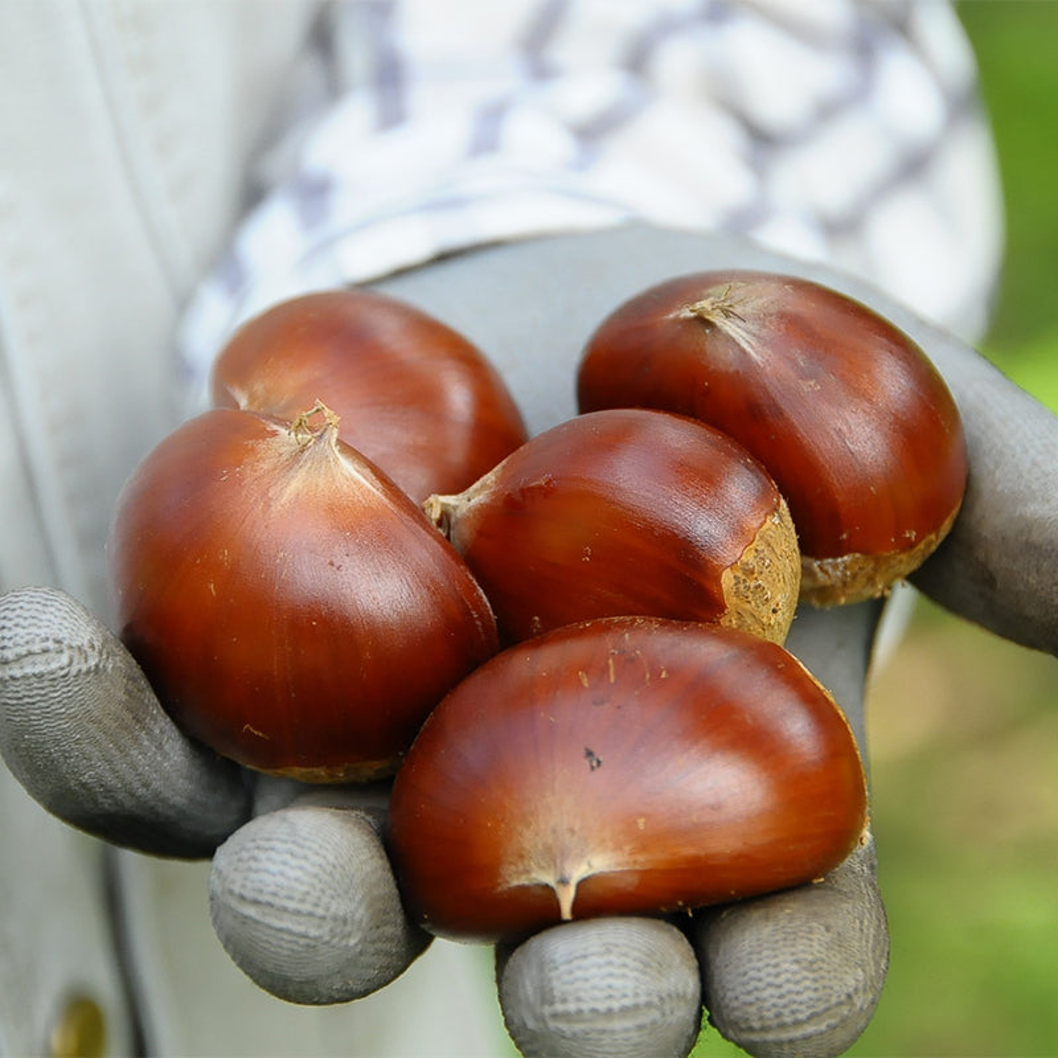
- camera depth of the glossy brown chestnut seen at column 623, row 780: 18.3 cm.
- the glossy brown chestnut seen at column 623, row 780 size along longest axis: 4.3 cm.
